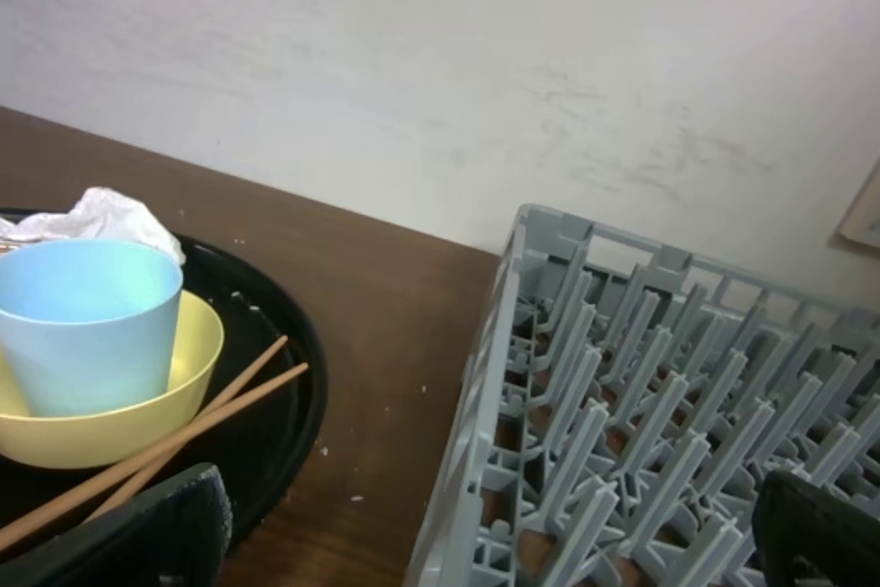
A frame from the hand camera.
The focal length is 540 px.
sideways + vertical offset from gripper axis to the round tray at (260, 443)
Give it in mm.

left by 126, down by 129

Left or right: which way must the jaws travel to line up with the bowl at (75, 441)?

left

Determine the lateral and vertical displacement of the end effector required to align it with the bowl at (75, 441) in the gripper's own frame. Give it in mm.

left by 182, down by 86

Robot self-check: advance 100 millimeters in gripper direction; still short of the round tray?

yes

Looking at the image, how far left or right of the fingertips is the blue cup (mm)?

left by 204

